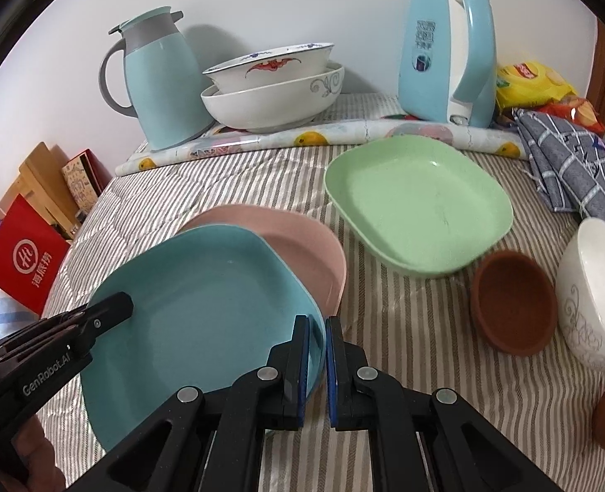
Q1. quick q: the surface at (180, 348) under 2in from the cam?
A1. Nope.

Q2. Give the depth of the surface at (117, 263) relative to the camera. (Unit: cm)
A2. It's roughly 23.1cm from the lens.

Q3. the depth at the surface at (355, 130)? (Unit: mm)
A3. Roughly 261mm from the viewpoint.

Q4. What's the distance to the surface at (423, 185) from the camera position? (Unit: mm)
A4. Maybe 223mm.

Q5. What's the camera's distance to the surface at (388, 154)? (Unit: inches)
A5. It's 9.0in away.

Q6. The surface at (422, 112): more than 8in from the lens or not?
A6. Yep.

